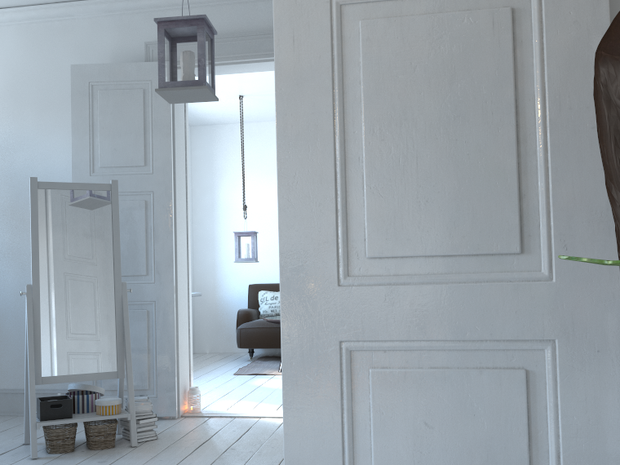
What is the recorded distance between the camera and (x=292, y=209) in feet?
4.95

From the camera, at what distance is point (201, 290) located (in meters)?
8.83

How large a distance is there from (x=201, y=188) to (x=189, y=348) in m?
4.19

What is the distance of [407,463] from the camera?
4.74ft

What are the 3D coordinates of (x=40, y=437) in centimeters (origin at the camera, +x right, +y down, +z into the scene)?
(-158, 120, 415)

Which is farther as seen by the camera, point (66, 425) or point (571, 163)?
point (66, 425)

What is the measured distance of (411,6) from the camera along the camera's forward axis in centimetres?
150

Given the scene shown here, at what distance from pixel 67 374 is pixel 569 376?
3.11 metres

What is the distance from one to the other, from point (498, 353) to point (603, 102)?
0.54 meters

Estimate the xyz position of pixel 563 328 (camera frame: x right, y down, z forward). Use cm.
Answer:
(49, 19, 142)

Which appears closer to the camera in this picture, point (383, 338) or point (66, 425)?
point (383, 338)

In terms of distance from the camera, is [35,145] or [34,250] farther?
[35,145]

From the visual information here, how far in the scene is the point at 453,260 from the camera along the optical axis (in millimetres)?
1463

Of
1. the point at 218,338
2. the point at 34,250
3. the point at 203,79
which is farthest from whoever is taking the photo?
the point at 218,338

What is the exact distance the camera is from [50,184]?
13.1ft

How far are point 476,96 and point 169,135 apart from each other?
352cm

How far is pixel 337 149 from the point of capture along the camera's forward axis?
1.51m

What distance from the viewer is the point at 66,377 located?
3872mm

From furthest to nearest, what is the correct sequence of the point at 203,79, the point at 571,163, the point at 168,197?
1. the point at 168,197
2. the point at 203,79
3. the point at 571,163

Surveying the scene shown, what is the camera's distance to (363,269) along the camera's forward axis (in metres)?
1.49

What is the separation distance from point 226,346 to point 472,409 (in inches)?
296

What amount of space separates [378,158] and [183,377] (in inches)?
143

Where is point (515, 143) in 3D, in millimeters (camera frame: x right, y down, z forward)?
(404, -174, 1452)
